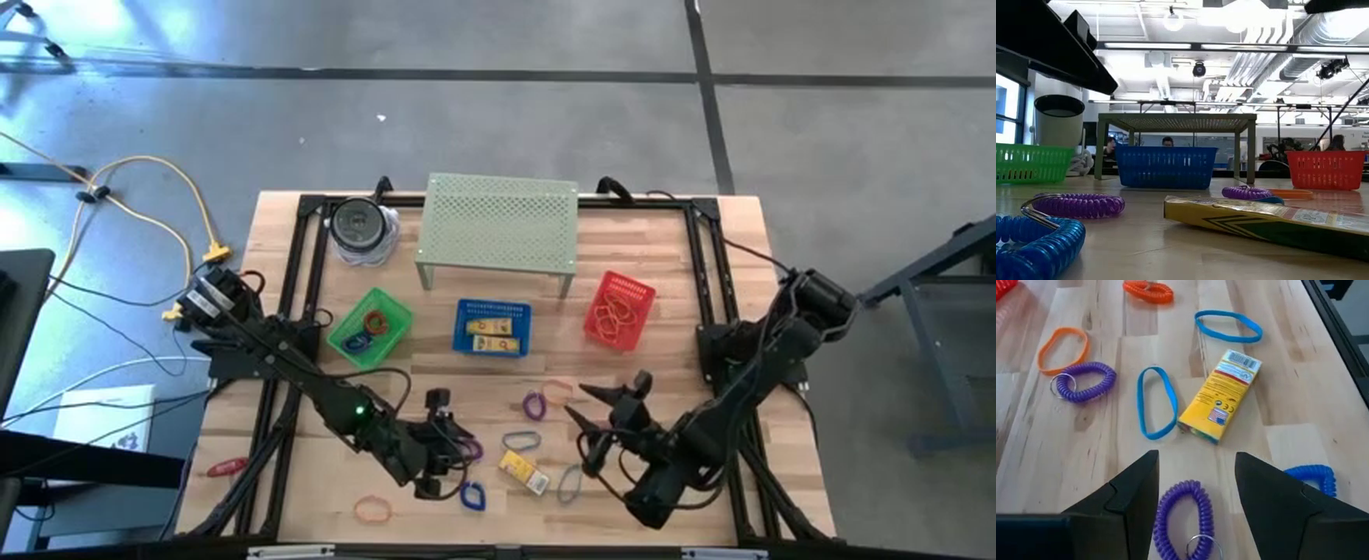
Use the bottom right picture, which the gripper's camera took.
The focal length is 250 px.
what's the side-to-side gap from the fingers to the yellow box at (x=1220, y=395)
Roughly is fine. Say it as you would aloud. right by twenty-nine millimetres
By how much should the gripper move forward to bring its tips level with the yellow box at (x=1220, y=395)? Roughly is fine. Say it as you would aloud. one hundred twelve millimetres
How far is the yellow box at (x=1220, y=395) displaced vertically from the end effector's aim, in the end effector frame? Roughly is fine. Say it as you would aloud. up by three millimetres
